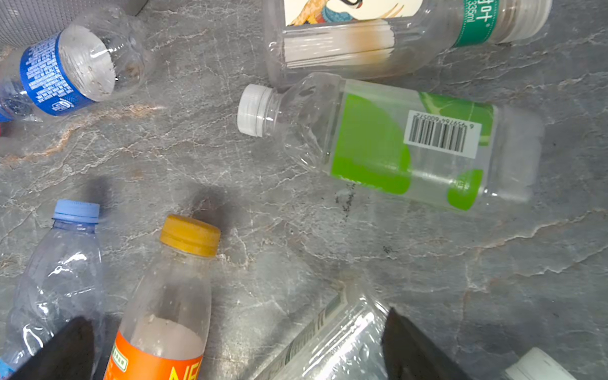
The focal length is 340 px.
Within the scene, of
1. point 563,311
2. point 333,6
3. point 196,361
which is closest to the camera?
point 333,6

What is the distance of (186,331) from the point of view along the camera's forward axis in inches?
8.36

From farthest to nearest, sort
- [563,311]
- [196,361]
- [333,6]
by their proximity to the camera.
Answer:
[563,311]
[196,361]
[333,6]

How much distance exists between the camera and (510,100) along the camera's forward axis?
0.245m

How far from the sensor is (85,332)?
88 mm

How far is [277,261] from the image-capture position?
0.253 metres

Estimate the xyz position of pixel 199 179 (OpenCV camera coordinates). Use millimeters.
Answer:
(-82, -8, 257)

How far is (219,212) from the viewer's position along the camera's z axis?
25.6 centimetres

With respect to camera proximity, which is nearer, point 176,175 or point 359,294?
point 359,294

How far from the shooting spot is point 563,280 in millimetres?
242

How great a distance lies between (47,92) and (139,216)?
0.370 feet

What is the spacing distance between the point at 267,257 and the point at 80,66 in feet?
0.602

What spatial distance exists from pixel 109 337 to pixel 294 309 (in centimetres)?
14.9

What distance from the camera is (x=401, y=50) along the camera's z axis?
7.91 inches

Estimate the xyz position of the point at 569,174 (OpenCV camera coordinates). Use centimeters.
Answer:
(15.6, -1.2, 24.2)

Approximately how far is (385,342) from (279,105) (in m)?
0.142

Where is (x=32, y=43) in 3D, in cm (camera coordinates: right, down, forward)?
(-22.9, -11.5, 23.8)

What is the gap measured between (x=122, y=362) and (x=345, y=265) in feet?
0.500

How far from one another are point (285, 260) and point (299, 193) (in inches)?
1.79

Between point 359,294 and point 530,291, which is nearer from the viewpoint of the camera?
point 359,294

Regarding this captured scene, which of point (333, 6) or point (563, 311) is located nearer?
point (333, 6)

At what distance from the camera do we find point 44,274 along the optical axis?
22.6cm

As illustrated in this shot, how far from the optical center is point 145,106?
0.262 metres
